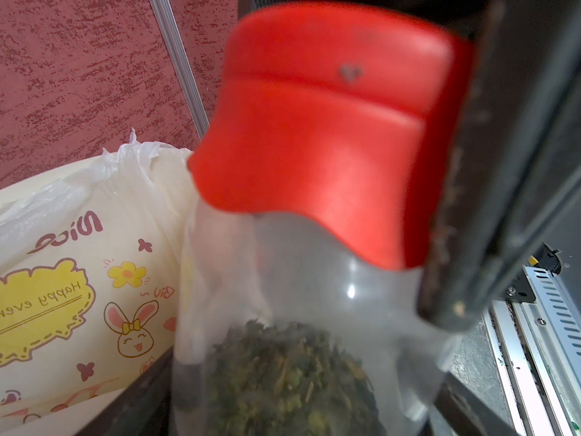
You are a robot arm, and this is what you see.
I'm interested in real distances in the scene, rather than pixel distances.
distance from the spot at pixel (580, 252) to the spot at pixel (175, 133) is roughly 95.5 centimetres
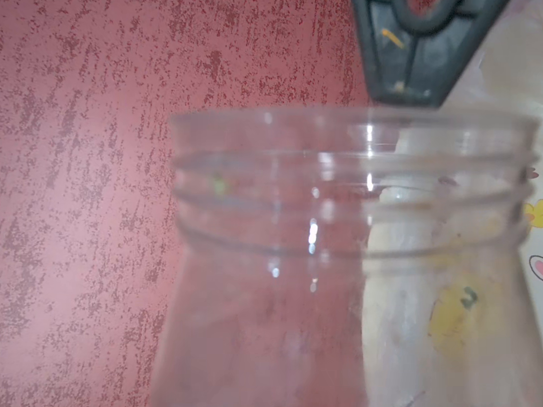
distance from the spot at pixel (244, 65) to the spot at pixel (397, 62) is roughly 49.8 centimetres
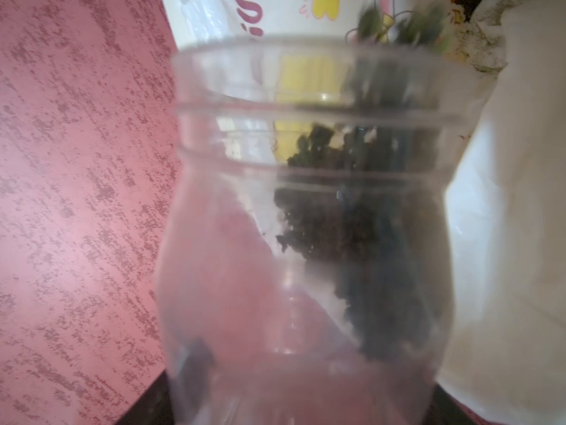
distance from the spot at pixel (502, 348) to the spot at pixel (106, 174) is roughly 45.2 centimetres
